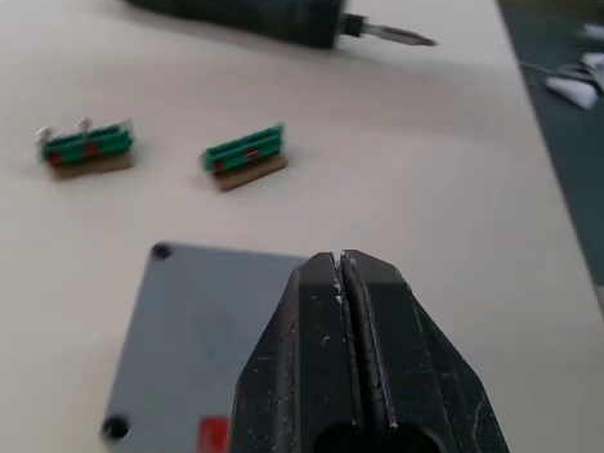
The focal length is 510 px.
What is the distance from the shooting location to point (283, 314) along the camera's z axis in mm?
71

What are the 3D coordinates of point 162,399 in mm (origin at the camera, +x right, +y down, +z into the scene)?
(-36, 45, 129)

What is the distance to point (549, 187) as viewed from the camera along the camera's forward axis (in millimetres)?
265

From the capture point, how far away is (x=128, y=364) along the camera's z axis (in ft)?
0.44

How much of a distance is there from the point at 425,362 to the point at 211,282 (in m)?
0.10

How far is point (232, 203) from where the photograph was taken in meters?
0.24

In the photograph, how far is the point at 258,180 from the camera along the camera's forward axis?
248mm

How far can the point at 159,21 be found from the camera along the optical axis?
318 mm

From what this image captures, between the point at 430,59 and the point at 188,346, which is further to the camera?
the point at 430,59

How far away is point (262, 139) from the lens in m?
0.24

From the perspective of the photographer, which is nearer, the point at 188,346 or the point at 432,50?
the point at 188,346

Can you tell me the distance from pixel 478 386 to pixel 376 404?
1.5 centimetres

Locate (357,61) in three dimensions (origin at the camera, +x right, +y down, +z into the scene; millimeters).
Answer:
(34, -102, 312)

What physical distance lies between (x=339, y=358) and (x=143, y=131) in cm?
22.4

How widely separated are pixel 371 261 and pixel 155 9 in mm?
292

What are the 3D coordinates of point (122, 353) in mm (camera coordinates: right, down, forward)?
(-49, 34, 136)

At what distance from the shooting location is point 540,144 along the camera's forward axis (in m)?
0.28

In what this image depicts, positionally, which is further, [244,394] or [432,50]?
[432,50]

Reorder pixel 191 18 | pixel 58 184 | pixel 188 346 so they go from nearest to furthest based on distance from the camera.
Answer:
pixel 188 346 < pixel 58 184 < pixel 191 18

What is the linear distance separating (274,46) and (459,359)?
0.920 feet

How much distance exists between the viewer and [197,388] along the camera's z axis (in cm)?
13.2

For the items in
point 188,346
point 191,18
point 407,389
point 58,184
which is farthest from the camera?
point 191,18

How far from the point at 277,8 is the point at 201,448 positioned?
253 mm
